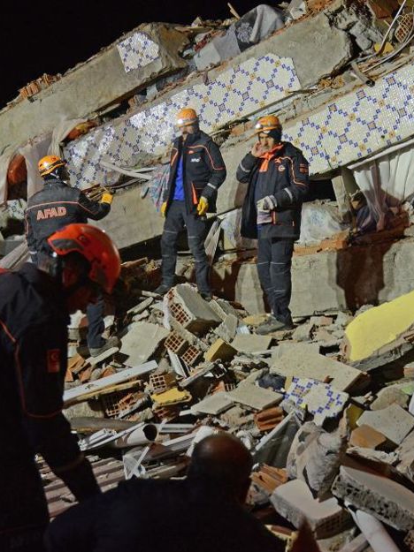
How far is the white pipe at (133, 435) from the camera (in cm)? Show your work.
Edges: (114, 443), (158, 430)
Real size: about 38.9 cm
Size in the image = sqrt((158 - 114)^2 + (443 - 430)^2) = 46 px
Focal length: about 770 px
Depth = focal length * real size / size in the image = 770 * 38.9 / 46 = 651.2 cm
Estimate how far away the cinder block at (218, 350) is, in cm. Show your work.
Edges: (205, 352), (237, 352)
Real size: about 33.9 cm
Size in the image = 237 - 205 = 32 px
Depth = focal length * real size / size in the image = 770 * 33.9 / 32 = 815.7 cm
